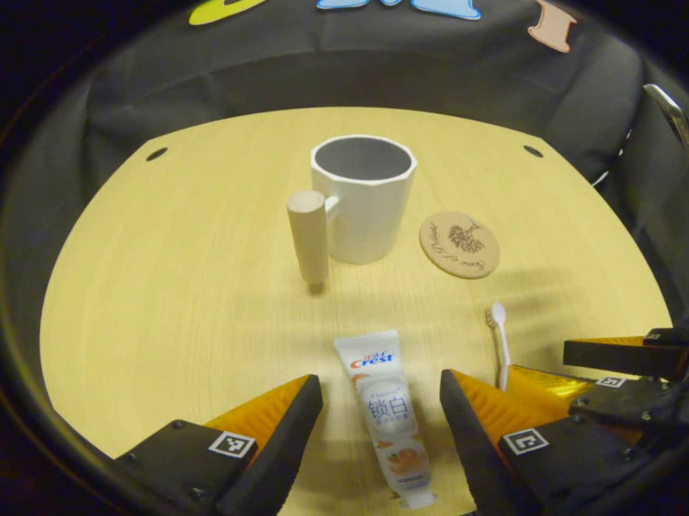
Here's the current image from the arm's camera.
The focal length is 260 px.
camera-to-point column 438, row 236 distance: 27 centimeters
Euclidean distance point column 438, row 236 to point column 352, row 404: 21 centimeters
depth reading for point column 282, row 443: 7 centimeters
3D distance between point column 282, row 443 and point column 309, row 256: 13 centimeters
